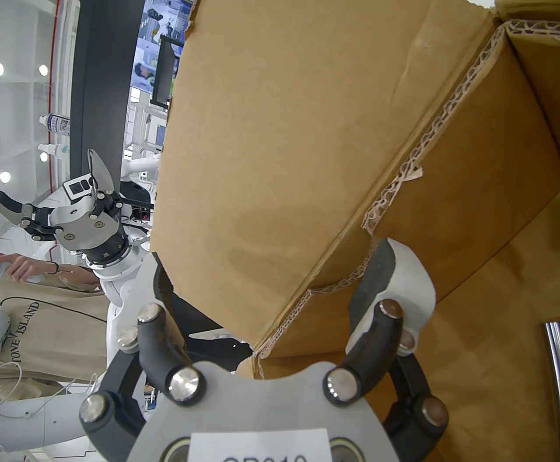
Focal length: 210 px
> Could you check which is nearer to the camera, point (121, 376) or point (495, 308)?
point (121, 376)
> Can you estimate how far point (121, 376) is from point (414, 437) (mm)? Just the number.
99
> Point (480, 406) is how far from point (475, 338) (mm)? Just the number.
53
> Tell me the distance between the camera and point (414, 437). (in mm) Just the number.
61
> From where this photo was taken, how far away is point (480, 406) (mm)? Just the number.
152
